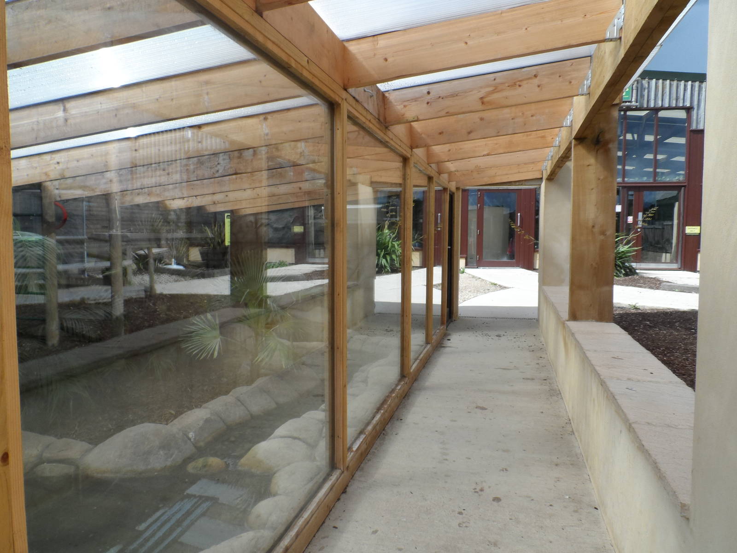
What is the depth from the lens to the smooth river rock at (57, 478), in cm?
291.7
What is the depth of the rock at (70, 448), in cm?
308.6
